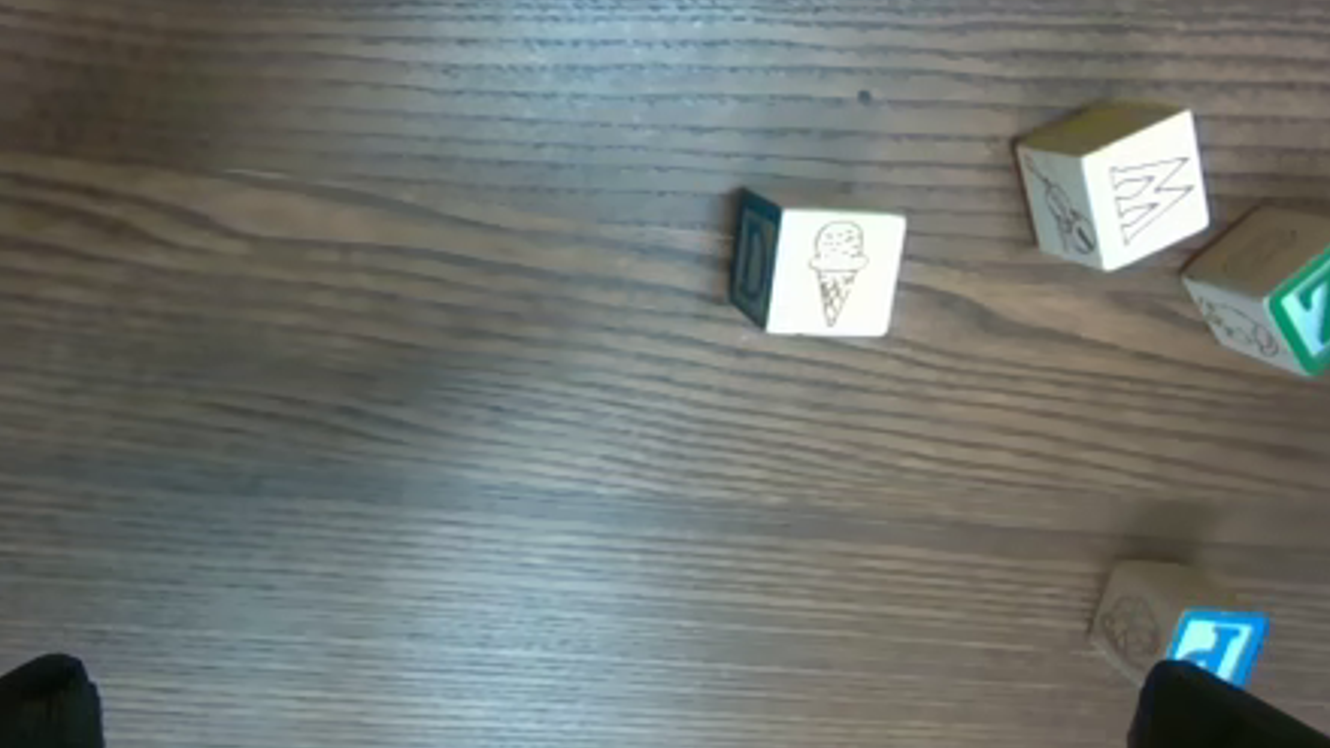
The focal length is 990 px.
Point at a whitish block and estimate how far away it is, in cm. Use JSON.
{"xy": [1113, 165], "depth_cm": 22.9}
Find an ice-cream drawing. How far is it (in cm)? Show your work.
Position in the image: (843, 240)
Edge pixels: (827, 316), (848, 221)
Size in the image = √((848 - 827)² + (316 - 221)²) = 97 px
Real size ≈ 2.2 cm
Distance = focal length · real size / size in the image = 990 · 2.2 / 97 = 22.5 cm
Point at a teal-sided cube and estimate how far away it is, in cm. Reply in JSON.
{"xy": [1295, 292], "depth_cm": 24.8}
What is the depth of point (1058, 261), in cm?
26.8
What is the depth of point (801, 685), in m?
0.300
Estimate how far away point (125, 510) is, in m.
0.245
